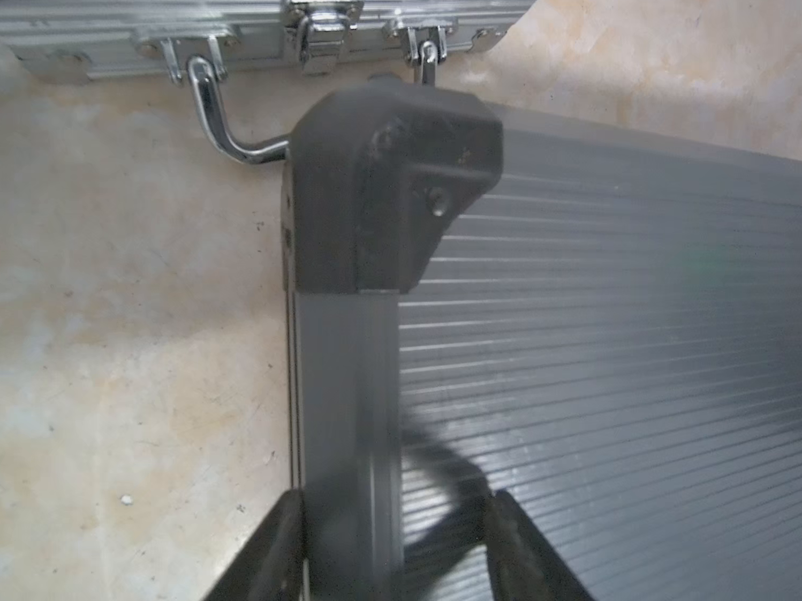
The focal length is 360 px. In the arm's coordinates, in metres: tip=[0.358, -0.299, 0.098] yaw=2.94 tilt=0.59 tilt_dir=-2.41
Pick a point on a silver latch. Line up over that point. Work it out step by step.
Silver latch: at (322, 2)
Going straight down, the gripper lands at: (379, 490)
Offset right in the picture ≈ -0.007 m
Offset up in the picture ≈ 0.141 m
Picture right, in the arm's axes = (cos(yaw), sin(yaw)) = (cos(2.94), sin(2.94)) = (-0.980, 0.200)
Picture up, in the arm's axes = (-sin(yaw), cos(yaw)) = (-0.200, -0.980)
Move = offset right · picture right + offset up · picture up = -0.007 · (-0.980, 0.200) + 0.141 · (-0.200, -0.980) = (-0.021, -0.140) m
New position = tip + move = (0.358, -0.299) + (-0.021, -0.140) = (0.337, -0.439) m
Distance to move = √((-0.021)² + (-0.140)²) = 0.142 m
Lined up before the move (within 0.02 m)? 0.142 ≥ 0.02, so no
